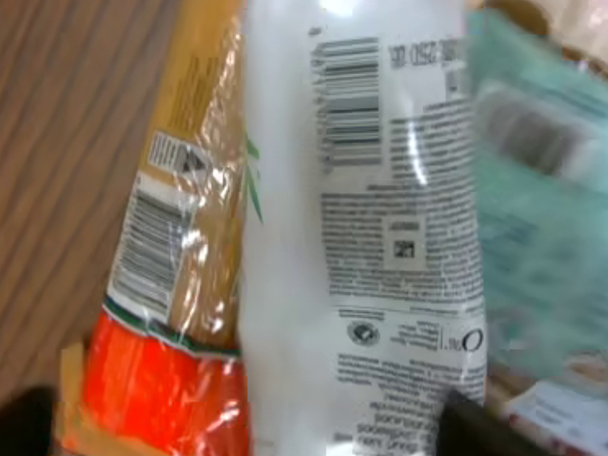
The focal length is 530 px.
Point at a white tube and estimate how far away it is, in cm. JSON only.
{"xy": [361, 225], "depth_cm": 12.6}
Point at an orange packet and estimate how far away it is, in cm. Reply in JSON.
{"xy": [166, 373], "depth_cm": 17.1}
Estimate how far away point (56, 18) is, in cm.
19.3
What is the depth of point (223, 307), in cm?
16.4
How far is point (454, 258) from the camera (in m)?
0.124
